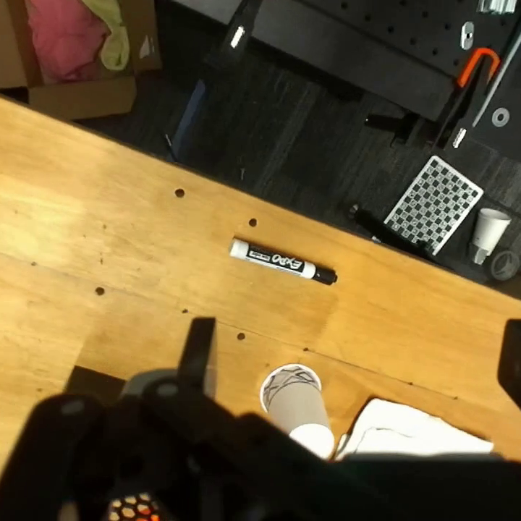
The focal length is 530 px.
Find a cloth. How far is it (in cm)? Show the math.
Position in the image: (70, 31)
Endpoints: (32, 41), (104, 37)
Span in pixels = sqrt((104 - 32)**2 + (41 - 37)**2) = 72 px
Real span ~ 14.8 cm
Distance = focal length * real span / span in pixels = 530 * 14.8 / 72 = 108.9 cm
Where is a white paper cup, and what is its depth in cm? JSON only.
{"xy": [291, 386], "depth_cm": 58.2}
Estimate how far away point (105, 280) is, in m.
0.546
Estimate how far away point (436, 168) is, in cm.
143.0
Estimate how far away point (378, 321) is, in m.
0.608
